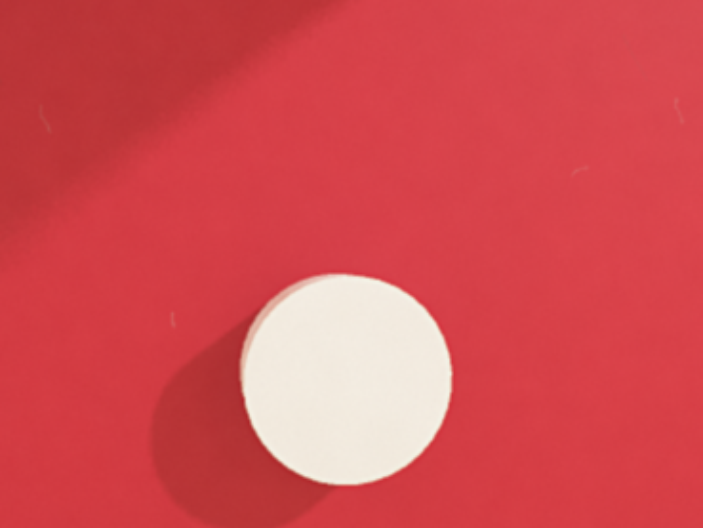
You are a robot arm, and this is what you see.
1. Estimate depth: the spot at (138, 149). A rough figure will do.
I'd say 21 cm.
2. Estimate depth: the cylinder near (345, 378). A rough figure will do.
I'd say 20 cm.
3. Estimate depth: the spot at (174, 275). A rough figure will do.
I'd say 22 cm.
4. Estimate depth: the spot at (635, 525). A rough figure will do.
I'd say 24 cm.
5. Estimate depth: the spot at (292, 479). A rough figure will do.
I'd say 22 cm.
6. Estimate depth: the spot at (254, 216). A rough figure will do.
I'd say 22 cm.
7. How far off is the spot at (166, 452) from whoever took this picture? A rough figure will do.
That's 22 cm.
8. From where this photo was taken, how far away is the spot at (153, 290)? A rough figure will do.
Roughly 22 cm from the viewpoint.
